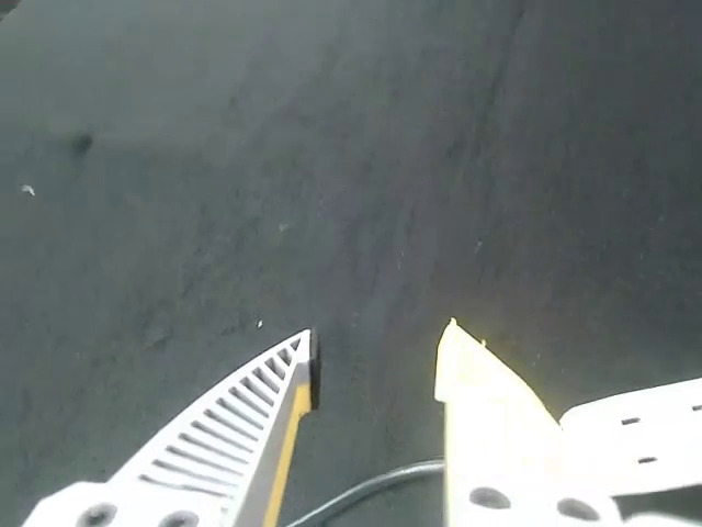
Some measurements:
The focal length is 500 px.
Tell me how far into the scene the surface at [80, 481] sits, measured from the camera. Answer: From where the picture was taken, the surface at [80, 481] is about 8.3 inches away.
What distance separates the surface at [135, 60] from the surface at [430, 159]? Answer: The distance separating the surface at [135, 60] and the surface at [430, 159] is roughly 8.1 inches.
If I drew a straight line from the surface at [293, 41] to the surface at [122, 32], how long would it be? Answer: The direct distance between the surface at [293, 41] and the surface at [122, 32] works out to 5.0 inches.
